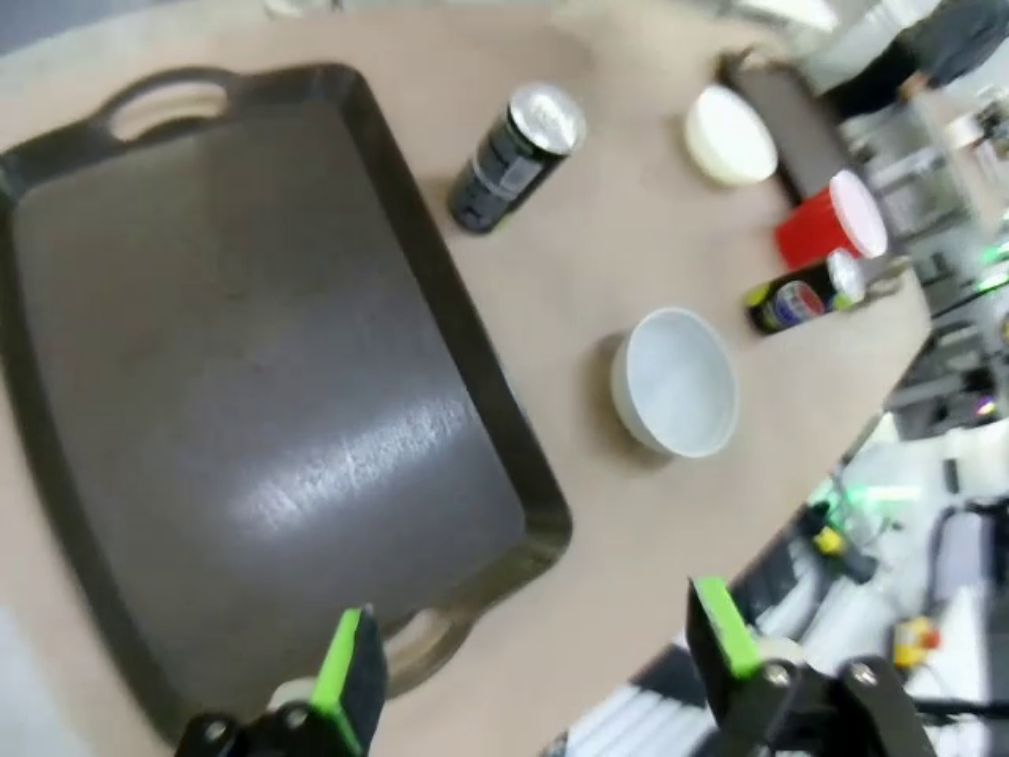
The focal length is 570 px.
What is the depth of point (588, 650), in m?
0.402
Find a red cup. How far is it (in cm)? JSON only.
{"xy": [839, 220], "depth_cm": 50.7}
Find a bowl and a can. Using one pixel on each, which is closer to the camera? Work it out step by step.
Bowl: pixel (673, 387), depth ≈ 44.9 cm
Can: pixel (541, 125), depth ≈ 31.4 cm
Compare the depths: 31.4 < 44.9
Closer to the camera: can
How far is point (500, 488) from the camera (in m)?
0.387
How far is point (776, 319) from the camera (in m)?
0.523
